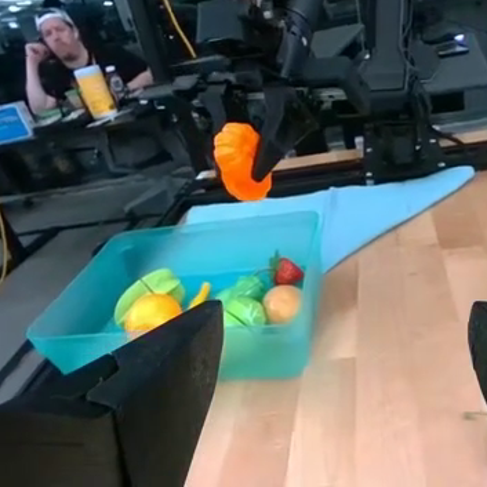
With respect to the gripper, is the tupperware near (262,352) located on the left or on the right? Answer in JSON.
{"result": "left"}
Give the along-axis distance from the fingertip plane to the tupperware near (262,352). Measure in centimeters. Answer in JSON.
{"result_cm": 21.6}
